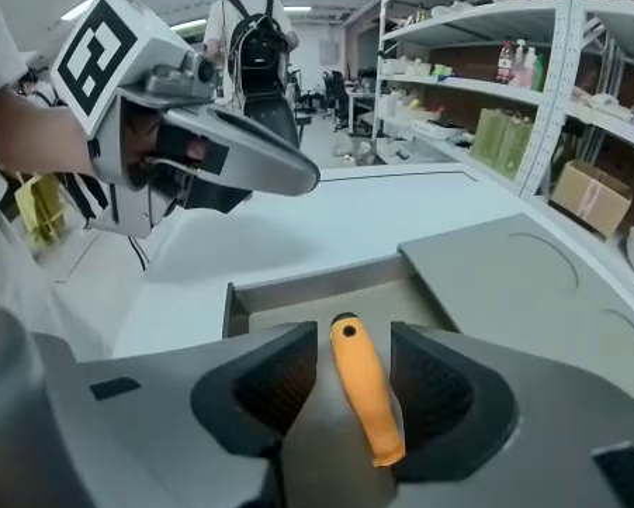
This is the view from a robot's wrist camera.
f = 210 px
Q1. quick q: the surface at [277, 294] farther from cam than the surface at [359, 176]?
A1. no

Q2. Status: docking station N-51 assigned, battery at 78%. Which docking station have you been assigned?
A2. I have been assigned docking station N-51.

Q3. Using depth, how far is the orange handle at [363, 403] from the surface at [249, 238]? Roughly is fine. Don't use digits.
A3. twenty-one centimetres

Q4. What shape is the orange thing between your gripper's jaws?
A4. It is long and narrow, with a rounded end that has a hole in it.

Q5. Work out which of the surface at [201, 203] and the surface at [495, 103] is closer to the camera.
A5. the surface at [201, 203]

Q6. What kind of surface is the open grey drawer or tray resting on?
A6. A white tabletop

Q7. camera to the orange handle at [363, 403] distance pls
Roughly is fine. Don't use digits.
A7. eleven centimetres

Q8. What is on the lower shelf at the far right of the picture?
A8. A brown cardboard box

